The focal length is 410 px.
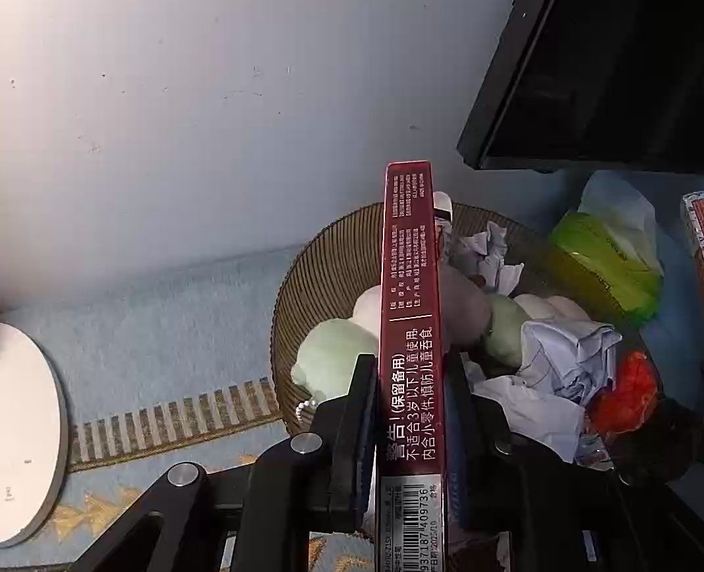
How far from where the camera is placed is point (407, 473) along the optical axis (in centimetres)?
9.3

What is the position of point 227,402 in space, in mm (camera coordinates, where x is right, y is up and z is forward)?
(-78, -72, 235)

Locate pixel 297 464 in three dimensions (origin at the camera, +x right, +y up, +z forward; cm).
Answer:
(-1.2, -3.6, 7.6)

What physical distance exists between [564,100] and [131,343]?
290 mm

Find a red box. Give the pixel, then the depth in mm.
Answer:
[410,348], 112 mm

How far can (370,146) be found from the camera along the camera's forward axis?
0.274 meters

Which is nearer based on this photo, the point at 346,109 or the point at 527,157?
the point at 527,157

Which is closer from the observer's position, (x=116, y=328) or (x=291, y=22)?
(x=291, y=22)

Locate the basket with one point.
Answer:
[291,296]

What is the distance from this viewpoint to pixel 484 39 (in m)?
0.235

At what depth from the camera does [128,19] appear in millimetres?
136

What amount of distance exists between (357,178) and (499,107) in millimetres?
154

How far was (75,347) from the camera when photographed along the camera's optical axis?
229 mm

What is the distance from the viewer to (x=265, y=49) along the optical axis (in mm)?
184

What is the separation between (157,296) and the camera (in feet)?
0.871

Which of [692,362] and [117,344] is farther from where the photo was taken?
[692,362]

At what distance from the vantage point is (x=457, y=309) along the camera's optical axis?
0.192 meters

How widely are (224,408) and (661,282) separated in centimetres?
40.0

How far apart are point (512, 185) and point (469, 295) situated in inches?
9.00
